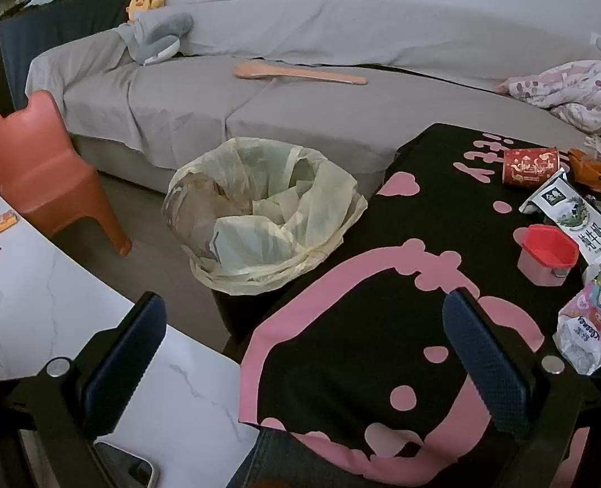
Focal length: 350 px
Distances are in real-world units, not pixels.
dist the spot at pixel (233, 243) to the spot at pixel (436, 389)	23 centimeters.
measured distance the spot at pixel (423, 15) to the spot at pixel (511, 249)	104 centimeters.
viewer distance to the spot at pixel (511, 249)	33 centimeters.
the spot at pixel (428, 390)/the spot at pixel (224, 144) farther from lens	The spot at pixel (224, 144).
